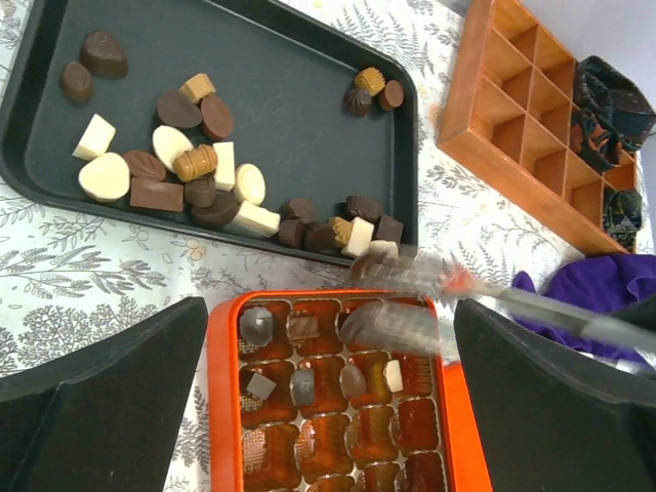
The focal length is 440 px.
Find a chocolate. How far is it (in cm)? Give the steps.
Position in the image: (100, 56)
Edges: (102, 75), (107, 33)
Size in the image = √((107 − 102)² + (75 − 33)²) = 42 px
Real size ≈ 3.1 cm
Depth = focal length × real size ÷ size in the image = 440 × 3.1 ÷ 42 = 32.5 cm
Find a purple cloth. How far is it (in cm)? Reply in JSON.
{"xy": [602, 282], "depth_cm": 58.1}
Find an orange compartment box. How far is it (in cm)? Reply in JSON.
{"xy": [324, 443], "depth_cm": 32.8}
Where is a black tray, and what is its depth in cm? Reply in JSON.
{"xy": [279, 62], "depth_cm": 42.2}
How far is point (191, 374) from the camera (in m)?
0.135
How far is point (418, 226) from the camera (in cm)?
47.3
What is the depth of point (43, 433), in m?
0.067
